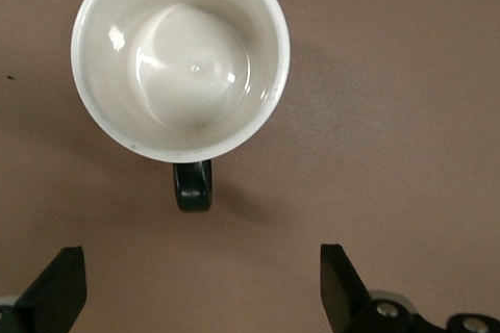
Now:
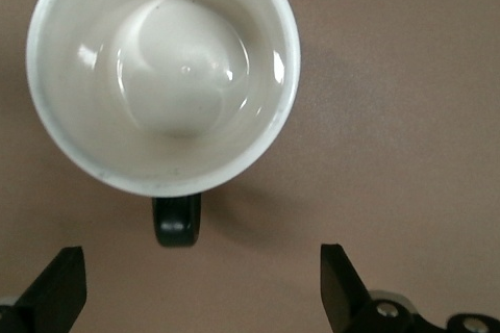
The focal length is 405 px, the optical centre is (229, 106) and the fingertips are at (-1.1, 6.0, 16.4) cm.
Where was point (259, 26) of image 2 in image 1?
[257, 29]
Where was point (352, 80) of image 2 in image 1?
[340, 72]
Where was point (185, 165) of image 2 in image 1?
[198, 141]
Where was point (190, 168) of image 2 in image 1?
[202, 142]
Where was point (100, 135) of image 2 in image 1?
[127, 120]
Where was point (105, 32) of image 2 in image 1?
[127, 36]
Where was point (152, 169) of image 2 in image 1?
[172, 143]
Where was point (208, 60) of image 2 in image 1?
[214, 60]
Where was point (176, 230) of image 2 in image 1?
[194, 196]
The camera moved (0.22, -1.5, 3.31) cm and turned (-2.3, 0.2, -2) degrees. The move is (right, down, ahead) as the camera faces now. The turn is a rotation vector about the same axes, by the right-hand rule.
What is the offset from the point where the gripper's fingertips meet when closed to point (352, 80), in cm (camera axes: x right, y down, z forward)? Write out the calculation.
Same point in image 1: (340, 72)
Lens distortion: small
Without the rotation = (340, 72) rotated by (2.3, -0.2, 2) degrees = (340, 59)
Disparity in y = 59 - 80 = -21 px
Pixels from centre = 59 - 106 = -47 px
Depth = (focal length × move down - pixels from centre × move ahead) / disparity = (405 × (-1.5) - (-47) × 3.31) / (-21) = (-607.5 - (-155.57)) / (-21) = -451.93 / (-21) = 21.5 cm
Right of the camera = (x - centre x) × depth / focal length = (352 - 229) × 21.5 / 405 = 6.5 cm
Down from the camera = (y - centre y) × depth / focal length = (80 - 106) × 21.5 / 405 = -1.4 cm
From the fingertips = (right, down, depth) - fingertips = (6.5, -1.4, 21.5) - (-1.1, 6.0, 16.4) = (7.6, -7.4, 5.1) cm
Would closing now pinch that exact spot? no
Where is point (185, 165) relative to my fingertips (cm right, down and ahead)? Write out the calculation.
Same point in image 1: (198, 141)
Lens distortion: small
Without the rotation = (198, 141) rotated by (2.3, -0.2, 2) degrees = (196, 124)
Disparity in y = 124 - 165 = -41 px
Pixels from centre = 124 - 106 = 18 px
Depth = (focal length × move down - pixels from centre × move ahead) / disparity = (405 × (-1.5) - 18 × 3.31) / (-41) = (-607.5 - 59.58) / (-41) = -667.08 / (-41) = 16.3 cm
Right of the camera = (x - centre x) × depth / focal length = (185 - 229) × 16.3 / 405 = -1.8 cm
Down from the camera = (y - centre y) × depth / focal length = (165 - 106) × 16.3 / 405 = 2.4 cm
From the fingertips = (right, down, depth) - fingertips = (-1.8, 2.4, 16.3) - (-1.1, 6.0, 16.4) = (-0.7, -3.6, -0.1) cm
Would closing now pinch that exact spot? no
